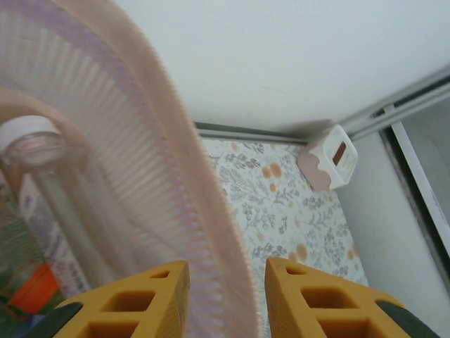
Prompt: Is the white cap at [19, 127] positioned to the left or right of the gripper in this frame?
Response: left

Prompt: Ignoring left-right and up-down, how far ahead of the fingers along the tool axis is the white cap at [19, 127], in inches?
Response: 4.4 in

